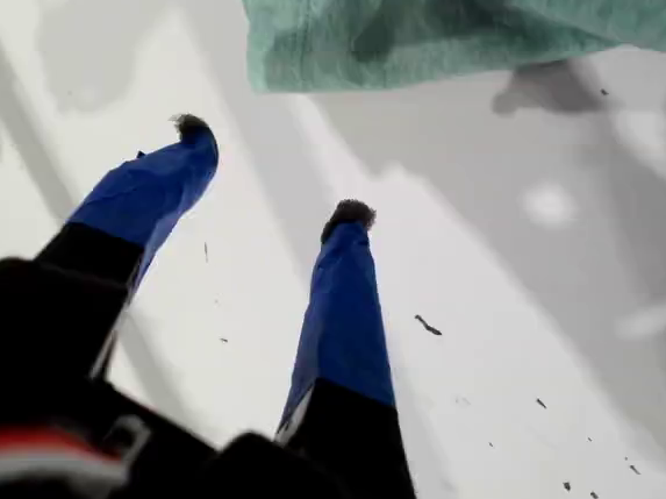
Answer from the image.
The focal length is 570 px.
Is the surface at (142, 136) in front of the surface at (532, 183), as seen from the camera? No.
What's the distance between the surface at (499, 319) and the surface at (184, 82) in m? Leave out the unit. 0.149
Is the surface at (102, 57) nearer than 0.45 m to the camera or not? Yes.
Give an estimate of the distance between the surface at (102, 57) and the surface at (548, 340). [m] Leave out the unit. 0.212
Tell me the depth offset from the surface at (548, 340) to the surface at (184, 82). [m] Leave out the unit. 0.042
